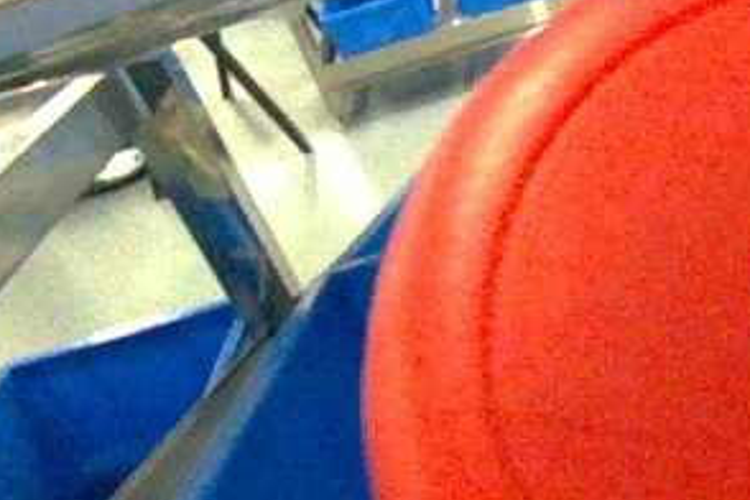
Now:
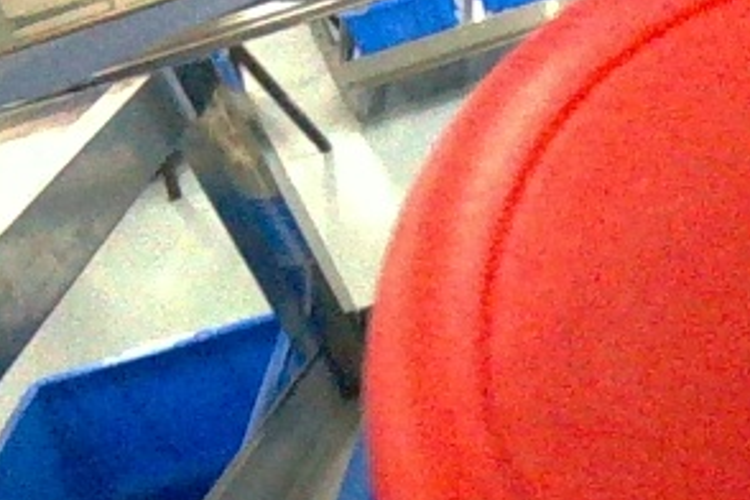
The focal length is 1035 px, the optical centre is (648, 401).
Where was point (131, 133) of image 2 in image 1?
[85, 127]
